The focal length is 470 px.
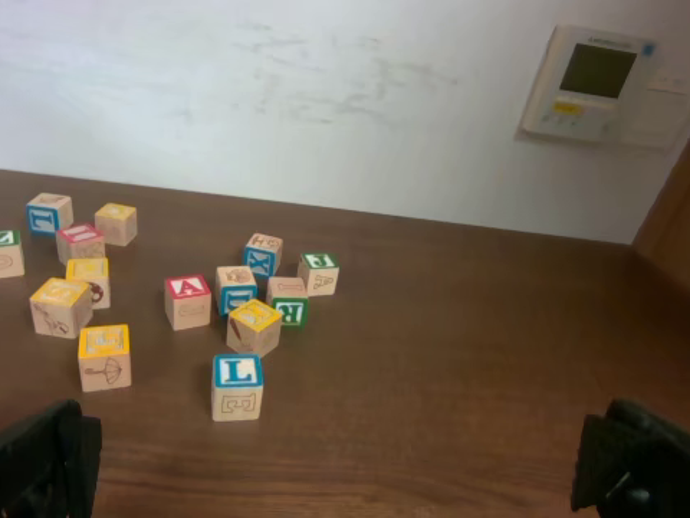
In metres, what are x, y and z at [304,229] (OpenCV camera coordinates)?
(-0.051, -0.036, 0.569)

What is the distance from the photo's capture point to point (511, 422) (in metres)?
0.351

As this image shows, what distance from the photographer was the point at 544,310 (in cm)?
51.0

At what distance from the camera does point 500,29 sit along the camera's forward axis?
0.574 meters

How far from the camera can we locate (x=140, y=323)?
0.364 m

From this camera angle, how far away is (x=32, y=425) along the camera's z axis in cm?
7.3

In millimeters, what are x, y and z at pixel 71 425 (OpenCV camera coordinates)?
(-50, 30, 81)

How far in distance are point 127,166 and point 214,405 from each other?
0.416 m

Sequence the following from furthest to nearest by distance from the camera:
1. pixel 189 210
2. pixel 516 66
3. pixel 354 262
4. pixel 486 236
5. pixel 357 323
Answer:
1. pixel 486 236
2. pixel 516 66
3. pixel 189 210
4. pixel 354 262
5. pixel 357 323

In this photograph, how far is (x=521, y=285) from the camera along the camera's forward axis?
1.807 feet

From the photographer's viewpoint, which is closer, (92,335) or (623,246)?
(92,335)

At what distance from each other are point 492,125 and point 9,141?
61.9 centimetres

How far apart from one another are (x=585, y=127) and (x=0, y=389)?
2.326 ft

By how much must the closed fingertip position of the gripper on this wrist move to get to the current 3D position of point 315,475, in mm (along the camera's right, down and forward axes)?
(-11, 95, 183)

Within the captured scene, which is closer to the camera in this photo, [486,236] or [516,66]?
[516,66]

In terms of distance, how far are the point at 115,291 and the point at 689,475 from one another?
40.8 centimetres

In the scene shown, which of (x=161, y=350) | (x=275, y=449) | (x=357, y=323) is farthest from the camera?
(x=357, y=323)

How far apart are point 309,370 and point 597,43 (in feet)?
1.798

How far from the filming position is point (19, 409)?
0.899 ft

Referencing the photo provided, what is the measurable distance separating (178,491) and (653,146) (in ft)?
2.411

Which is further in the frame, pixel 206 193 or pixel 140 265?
pixel 206 193

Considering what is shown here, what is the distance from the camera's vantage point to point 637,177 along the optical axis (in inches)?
27.53

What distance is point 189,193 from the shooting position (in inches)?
23.70

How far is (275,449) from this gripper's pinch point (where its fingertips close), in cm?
21.4

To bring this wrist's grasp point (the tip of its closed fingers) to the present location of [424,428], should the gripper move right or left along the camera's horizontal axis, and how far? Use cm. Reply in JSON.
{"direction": "right", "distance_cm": 6.2}

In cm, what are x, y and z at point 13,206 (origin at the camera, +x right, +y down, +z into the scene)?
(-36.4, -5.8, 48.6)

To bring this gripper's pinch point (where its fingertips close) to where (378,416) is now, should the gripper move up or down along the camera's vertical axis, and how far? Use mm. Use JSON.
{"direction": "down", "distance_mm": 76}
